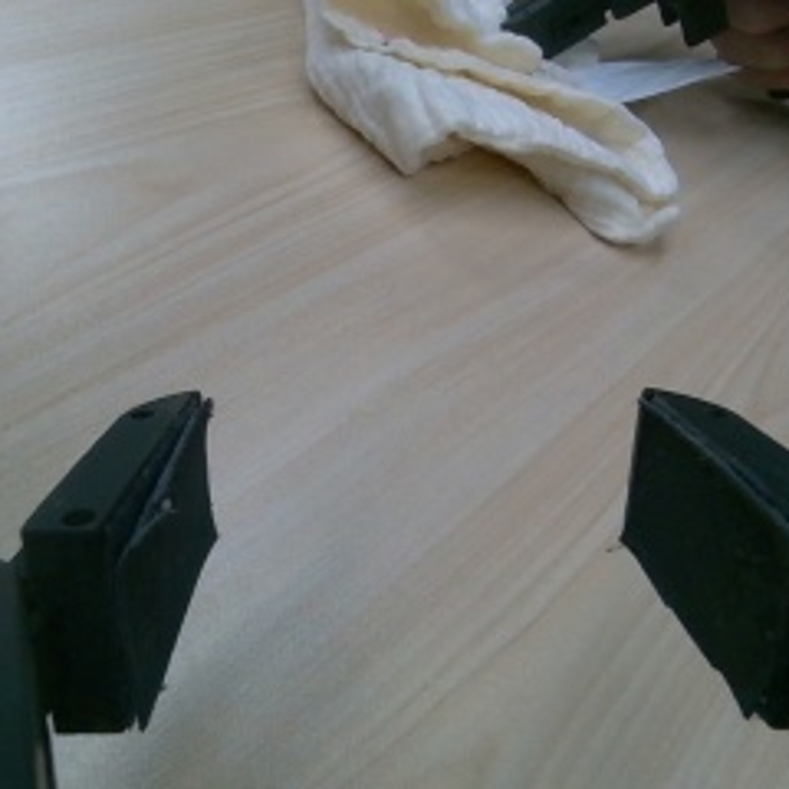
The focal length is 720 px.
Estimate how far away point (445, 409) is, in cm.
19.6
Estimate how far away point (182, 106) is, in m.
0.25
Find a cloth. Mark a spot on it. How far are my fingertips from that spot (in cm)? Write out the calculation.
Where the fingertips would meet: pixel (412, 442), depth ≈ 11.4 cm
Cloth: pixel (445, 87), depth ≈ 25.2 cm
Forward = object depth - fingertip depth = 25.2 - 11.4 = 13.8 cm
Right of the fingertips ≈ 2.3 cm
Down from the fingertips ≈ -11.7 cm
Total distance = √(forward² + right² + down²) = √(13.8² + 2.3² + (-11.7)²) = 18.2 cm
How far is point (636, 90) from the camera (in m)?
0.33
